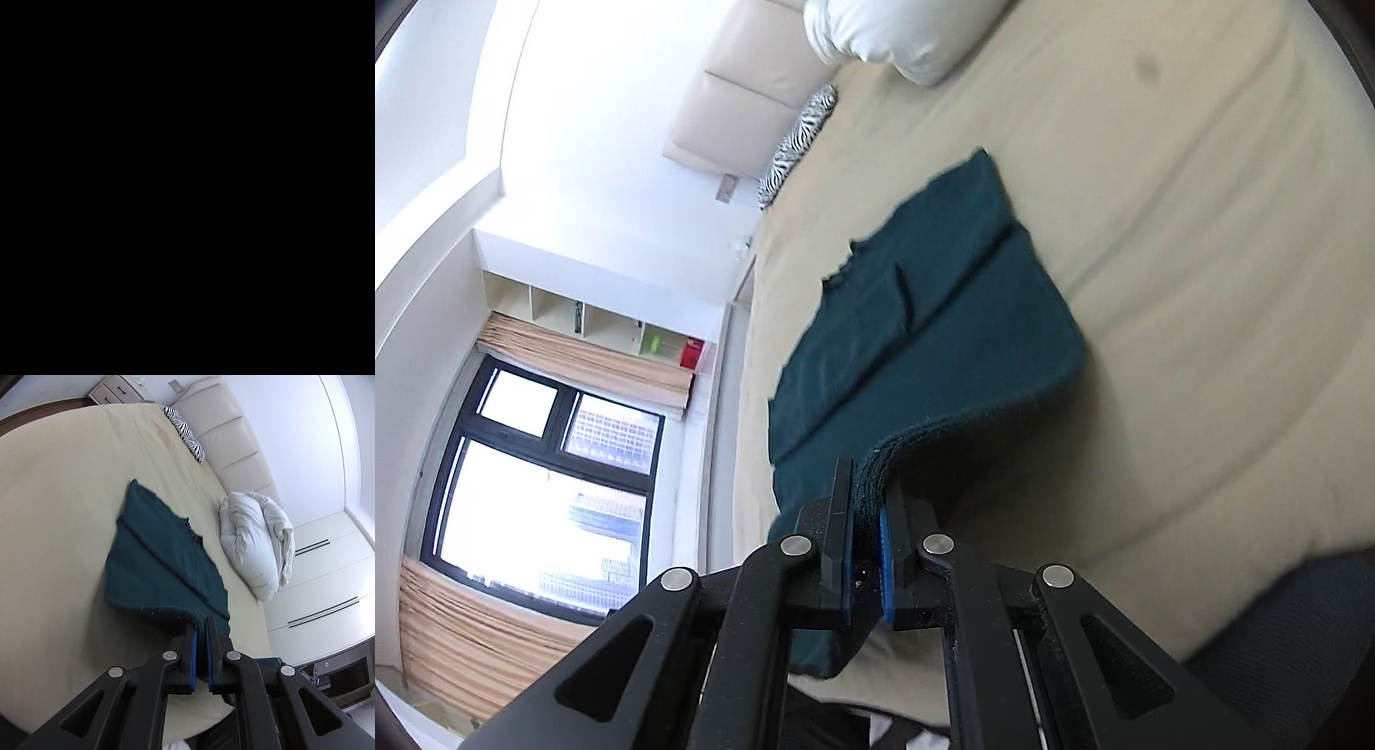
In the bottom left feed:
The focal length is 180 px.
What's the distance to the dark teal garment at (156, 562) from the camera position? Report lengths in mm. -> I'd estimate 363 mm.
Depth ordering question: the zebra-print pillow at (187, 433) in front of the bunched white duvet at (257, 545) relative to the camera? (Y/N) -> N
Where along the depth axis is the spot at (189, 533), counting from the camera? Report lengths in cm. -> It's 57.3 cm away.
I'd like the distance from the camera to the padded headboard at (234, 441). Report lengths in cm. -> Estimated at 147.2 cm.
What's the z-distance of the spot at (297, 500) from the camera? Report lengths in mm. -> I'd say 2029 mm.
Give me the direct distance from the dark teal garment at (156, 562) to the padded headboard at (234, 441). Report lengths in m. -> Roughly 1.756 m in a straight line.
